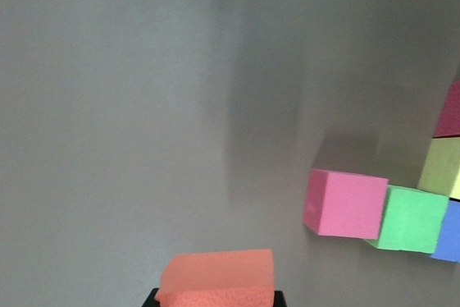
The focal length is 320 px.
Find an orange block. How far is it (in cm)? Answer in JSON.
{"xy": [215, 295], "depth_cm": 13.8}
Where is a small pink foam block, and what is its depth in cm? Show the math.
Location: (344, 201)
Edge pixels: (305, 199), (382, 210)
Span in the image = √((382 − 305)² + (210 − 199)²) = 78 px
Real span ≈ 7.7 cm
Distance from the camera = focal length × real span ÷ span in the image = 320 × 7.7 ÷ 78 = 31.6 cm
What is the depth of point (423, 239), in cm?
30.9
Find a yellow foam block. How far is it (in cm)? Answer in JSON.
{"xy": [459, 171], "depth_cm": 29.9}
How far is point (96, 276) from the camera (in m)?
0.352
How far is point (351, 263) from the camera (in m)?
0.372
